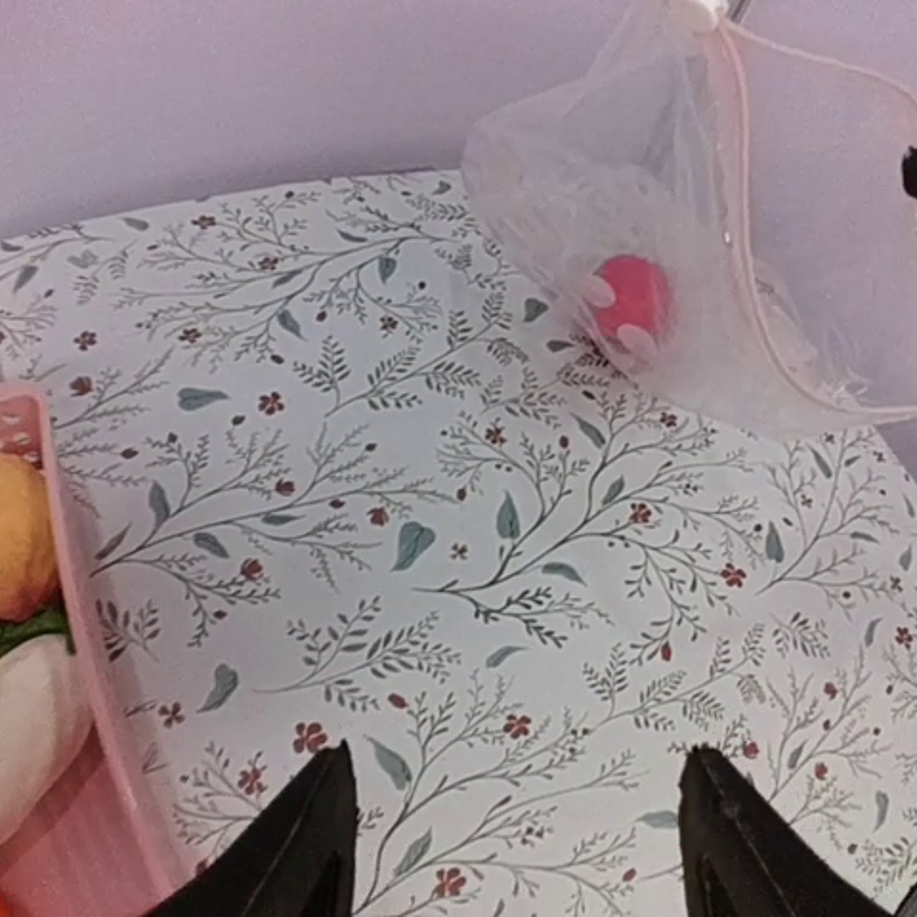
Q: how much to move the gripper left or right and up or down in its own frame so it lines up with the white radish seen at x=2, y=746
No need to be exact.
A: Left 207 mm, then down 100 mm.
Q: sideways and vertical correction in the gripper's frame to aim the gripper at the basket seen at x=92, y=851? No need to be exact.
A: Left 192 mm, then down 168 mm.
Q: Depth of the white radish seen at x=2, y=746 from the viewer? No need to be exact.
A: ~186 mm.
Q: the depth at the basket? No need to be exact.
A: ~212 mm.
